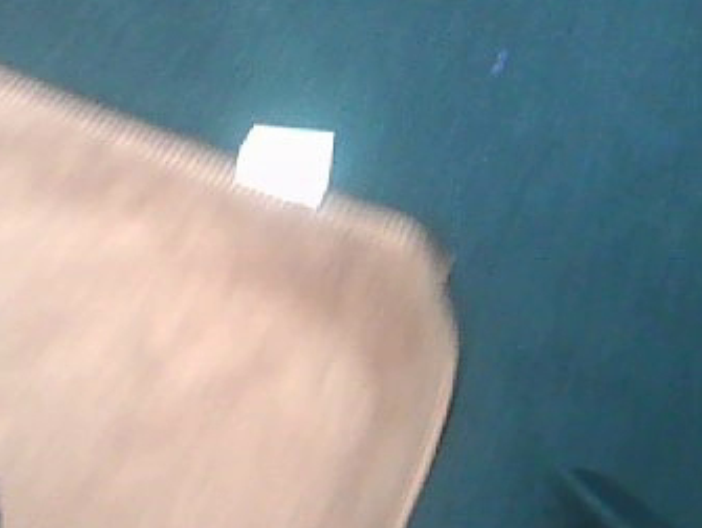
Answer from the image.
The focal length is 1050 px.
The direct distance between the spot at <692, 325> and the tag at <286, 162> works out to 12.9 centimetres.
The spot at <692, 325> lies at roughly 31.5 centimetres from the camera.
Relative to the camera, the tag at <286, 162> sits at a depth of 32.1 centimetres.
